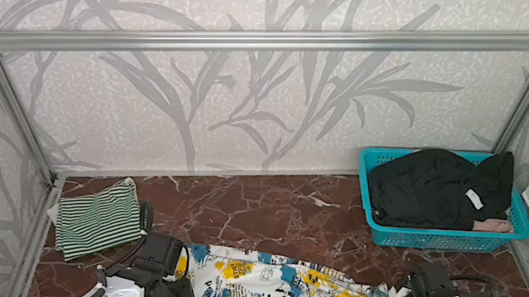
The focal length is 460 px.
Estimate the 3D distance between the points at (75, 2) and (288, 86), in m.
0.49
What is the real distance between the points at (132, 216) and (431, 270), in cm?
68.5
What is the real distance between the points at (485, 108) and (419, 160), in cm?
20.3
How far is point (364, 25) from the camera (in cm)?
97.0
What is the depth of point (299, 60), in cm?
103.0
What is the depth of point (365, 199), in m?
1.05
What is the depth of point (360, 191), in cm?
106.7
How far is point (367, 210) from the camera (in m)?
1.03
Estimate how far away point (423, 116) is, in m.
1.16
